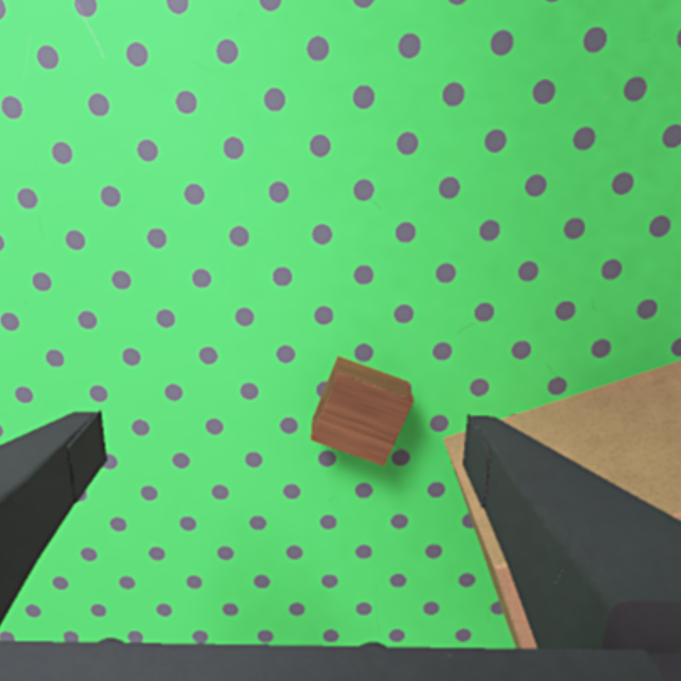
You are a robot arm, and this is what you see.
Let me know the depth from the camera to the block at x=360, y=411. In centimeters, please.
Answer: 23.9 cm
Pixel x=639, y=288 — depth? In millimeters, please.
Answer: 250 mm
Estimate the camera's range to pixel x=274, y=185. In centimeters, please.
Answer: 23.7 cm
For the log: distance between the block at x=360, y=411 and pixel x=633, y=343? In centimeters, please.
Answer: 11.3 cm
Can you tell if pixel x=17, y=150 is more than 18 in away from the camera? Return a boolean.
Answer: False
